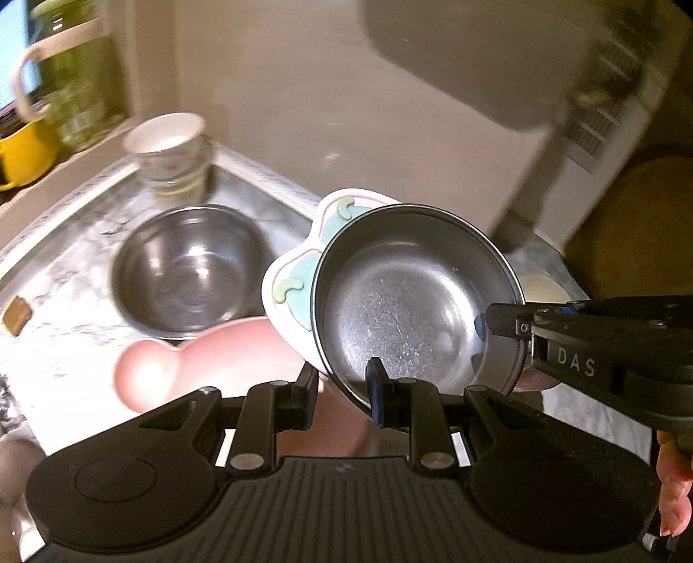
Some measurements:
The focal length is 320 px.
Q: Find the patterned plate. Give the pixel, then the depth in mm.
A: x=299, y=277, 152 mm
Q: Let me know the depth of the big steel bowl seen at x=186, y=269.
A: about 379 mm
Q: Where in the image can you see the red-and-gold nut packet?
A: I'd need a view that shows the red-and-gold nut packet, and this one doesn't.
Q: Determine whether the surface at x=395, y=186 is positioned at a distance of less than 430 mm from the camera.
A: yes
